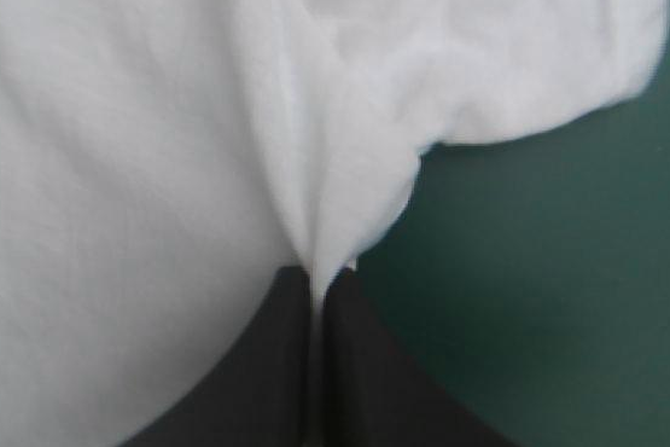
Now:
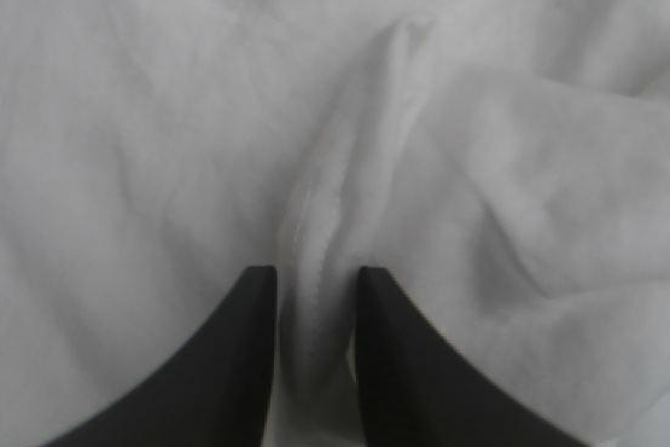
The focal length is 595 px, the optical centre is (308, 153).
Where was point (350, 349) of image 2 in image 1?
moved
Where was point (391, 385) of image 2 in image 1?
on the gripper
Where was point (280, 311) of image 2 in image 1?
moved
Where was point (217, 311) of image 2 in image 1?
on the gripper
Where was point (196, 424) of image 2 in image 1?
on the gripper
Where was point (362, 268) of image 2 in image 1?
on the gripper
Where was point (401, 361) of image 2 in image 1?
on the gripper
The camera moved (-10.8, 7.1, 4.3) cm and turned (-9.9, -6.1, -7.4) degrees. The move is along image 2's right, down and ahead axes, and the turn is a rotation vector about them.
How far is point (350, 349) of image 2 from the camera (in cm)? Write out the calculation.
In image 1: it moved, so can't triangulate
Depth by eye ~ 12.3 cm
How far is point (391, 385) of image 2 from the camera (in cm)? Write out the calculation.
In image 1: it moves with the camera, so can't triangulate
Depth by eye ~ 8.3 cm
